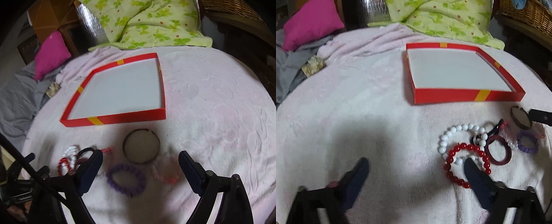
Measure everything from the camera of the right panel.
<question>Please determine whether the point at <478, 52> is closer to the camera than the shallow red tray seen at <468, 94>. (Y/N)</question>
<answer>N</answer>
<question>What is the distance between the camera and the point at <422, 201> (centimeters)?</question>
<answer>The distance between the lens and the point at <422, 201> is 12 cm.</answer>
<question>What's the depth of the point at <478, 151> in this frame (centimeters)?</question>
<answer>Looking through the camera, the point at <478, 151> is about 14 cm away.</answer>
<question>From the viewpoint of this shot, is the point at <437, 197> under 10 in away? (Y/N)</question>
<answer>Y</answer>
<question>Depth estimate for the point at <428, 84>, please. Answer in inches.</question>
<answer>Measured from the camera, the point at <428, 84> is 10 in away.</answer>
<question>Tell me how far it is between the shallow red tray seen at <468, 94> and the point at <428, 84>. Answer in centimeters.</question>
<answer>Measured point to point, the shallow red tray seen at <468, 94> and the point at <428, 84> are 8 cm apart.</answer>
